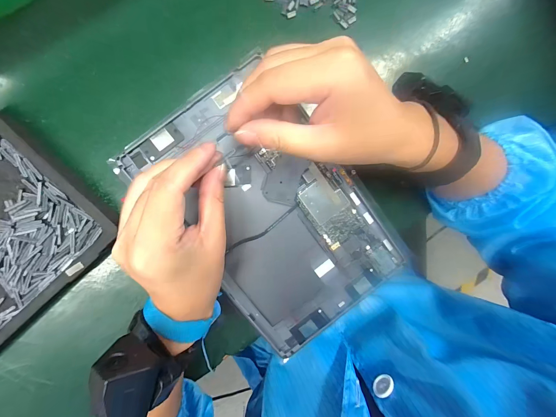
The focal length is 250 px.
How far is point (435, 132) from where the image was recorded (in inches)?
6.83

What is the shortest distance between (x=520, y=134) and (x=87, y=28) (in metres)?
0.400

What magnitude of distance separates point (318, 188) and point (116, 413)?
0.221 metres

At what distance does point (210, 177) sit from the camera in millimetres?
174

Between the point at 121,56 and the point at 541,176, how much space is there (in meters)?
0.384

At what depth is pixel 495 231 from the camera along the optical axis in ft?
0.801

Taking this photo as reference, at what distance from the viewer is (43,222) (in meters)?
0.228

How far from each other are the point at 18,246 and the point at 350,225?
316 millimetres

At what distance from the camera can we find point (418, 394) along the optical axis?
19.3 cm

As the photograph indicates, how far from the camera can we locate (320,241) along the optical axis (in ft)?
0.821

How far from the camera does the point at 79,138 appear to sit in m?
0.237

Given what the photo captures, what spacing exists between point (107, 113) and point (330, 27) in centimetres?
24.2

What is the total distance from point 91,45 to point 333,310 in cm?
34.5

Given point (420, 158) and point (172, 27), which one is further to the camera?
point (172, 27)

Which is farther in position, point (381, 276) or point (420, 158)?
point (381, 276)

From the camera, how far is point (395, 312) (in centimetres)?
27.5

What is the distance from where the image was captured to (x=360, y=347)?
0.877 feet

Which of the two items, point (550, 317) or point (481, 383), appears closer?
point (481, 383)

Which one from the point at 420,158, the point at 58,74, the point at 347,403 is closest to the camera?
the point at 420,158

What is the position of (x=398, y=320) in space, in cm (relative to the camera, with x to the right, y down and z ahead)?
(12.8, 11.9, 26.2)

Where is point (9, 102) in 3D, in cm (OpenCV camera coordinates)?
(-24.9, -9.8, 22.8)

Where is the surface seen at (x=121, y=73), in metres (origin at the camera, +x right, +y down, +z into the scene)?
(-0.149, -0.129, 0.235)

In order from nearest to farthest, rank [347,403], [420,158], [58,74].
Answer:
[420,158], [347,403], [58,74]
